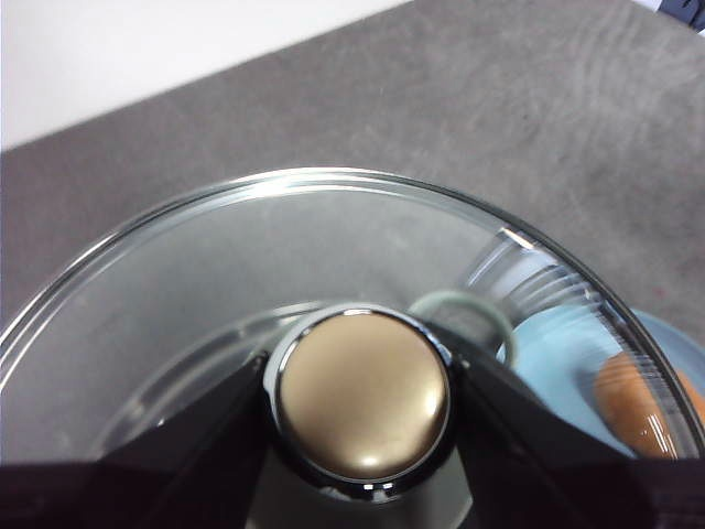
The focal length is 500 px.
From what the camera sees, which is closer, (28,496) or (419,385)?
(28,496)

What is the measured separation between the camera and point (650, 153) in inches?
22.77

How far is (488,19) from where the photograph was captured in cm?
74.2

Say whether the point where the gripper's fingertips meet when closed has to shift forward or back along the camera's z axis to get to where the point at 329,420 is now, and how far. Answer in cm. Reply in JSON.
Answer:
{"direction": "back", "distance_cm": 3.3}

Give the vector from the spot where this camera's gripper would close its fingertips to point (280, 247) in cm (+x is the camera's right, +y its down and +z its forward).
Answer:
(-7.1, -4.3, 31.2)

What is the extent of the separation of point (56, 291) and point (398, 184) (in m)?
0.133

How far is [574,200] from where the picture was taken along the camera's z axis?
52.9 centimetres

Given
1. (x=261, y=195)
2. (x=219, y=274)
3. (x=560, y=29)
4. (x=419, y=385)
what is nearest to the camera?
(x=419, y=385)

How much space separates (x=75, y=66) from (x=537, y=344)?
21.12 inches

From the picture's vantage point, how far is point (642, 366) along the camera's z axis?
0.169 metres

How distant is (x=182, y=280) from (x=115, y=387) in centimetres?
9.5

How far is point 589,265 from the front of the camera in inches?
18.92

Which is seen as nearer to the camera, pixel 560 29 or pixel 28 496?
pixel 28 496

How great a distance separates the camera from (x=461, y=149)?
1.866 ft

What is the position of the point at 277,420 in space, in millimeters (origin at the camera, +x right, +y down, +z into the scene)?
(-17, 31, 101)

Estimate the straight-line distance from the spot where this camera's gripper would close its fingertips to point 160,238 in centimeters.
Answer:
10.6

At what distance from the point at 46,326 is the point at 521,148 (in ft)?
1.711

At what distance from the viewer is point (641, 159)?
57.2 centimetres

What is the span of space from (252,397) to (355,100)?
557 millimetres

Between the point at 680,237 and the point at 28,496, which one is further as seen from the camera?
the point at 680,237

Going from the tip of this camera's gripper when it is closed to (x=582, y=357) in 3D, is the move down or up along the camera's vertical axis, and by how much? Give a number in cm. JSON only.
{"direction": "down", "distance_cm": 5.0}

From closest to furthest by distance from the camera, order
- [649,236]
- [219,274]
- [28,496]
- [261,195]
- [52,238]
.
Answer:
[28,496] → [261,195] → [219,274] → [52,238] → [649,236]

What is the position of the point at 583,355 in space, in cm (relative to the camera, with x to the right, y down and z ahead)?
(18.4, 7.5, 41.6)

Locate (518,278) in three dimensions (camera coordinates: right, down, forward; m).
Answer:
(0.069, 0.006, 0.218)

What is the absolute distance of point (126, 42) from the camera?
54.6cm

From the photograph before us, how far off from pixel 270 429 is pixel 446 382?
3.8 cm

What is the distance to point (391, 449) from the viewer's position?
0.320 ft
